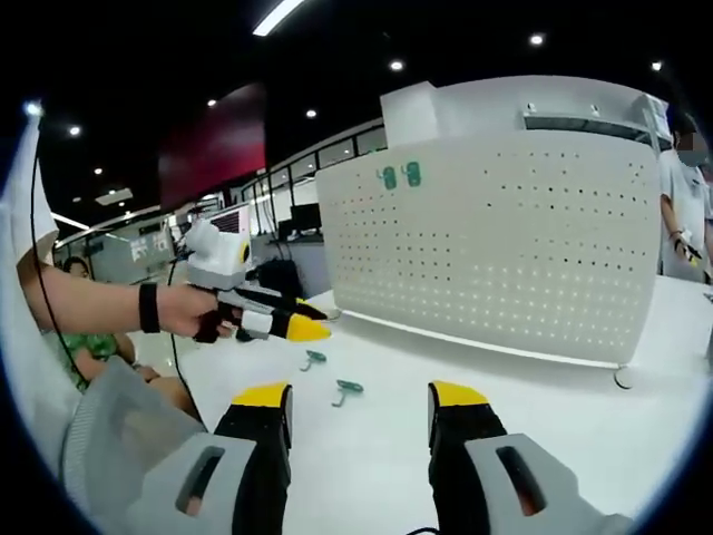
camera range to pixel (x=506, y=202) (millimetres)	293
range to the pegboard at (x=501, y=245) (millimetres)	318
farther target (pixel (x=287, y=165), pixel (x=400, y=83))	pixel (x=287, y=165)
